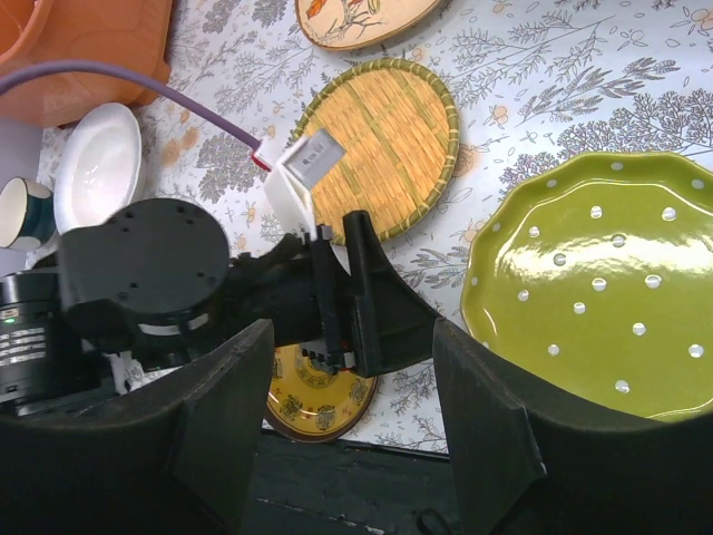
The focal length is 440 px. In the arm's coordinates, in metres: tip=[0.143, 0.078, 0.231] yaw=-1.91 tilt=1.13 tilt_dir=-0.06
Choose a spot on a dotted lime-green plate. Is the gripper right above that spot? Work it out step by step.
Dotted lime-green plate: at (587, 290)
Where the gripper would land: (499, 341)
Error right in the image ≈ 0.062 m
Error up in the image ≈ 0.035 m
Image right, in the arm's axes = (cos(yaw), sin(yaw)) = (cos(-1.91), sin(-1.91)) = (-0.333, -0.943)
Image up, in the arm's axes = (-sin(yaw), cos(yaw)) = (0.943, -0.333)
Move = error right * image right + error up * image up = 0.062 * (-0.333, -0.943) + 0.035 * (0.943, -0.333) = (0.012, -0.070) m
Goal = tip + move = (0.143, 0.078) + (0.012, -0.070) = (0.155, 0.008) m
Distance to move = sqrt(0.012^2 + (-0.070)^2) = 0.071 m
Lined up (within 0.02 m)? 0.071 >= 0.02, so no
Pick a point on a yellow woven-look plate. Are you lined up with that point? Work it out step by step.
Yellow woven-look plate: at (387, 110)
Where the gripper would land: (499, 341)
Error right in the image ≈ -0.089 m
Error up in the image ≈ 0.213 m
Image right, in the arm's axes = (cos(yaw), sin(yaw)) = (cos(-1.91), sin(-1.91)) = (-0.333, -0.943)
Image up, in the arm's axes = (-sin(yaw), cos(yaw)) = (0.943, -0.333)
Move = error right * image right + error up * image up = -0.089 * (-0.333, -0.943) + 0.213 * (0.943, -0.333) = (0.230, 0.013) m
Goal = tip + move = (0.143, 0.078) + (0.230, 0.013) = (0.373, 0.091) m
Distance to move = sqrt(0.230^2 + 0.013^2) = 0.230 m
Lined up (within 0.02 m)? 0.230 >= 0.02, so no
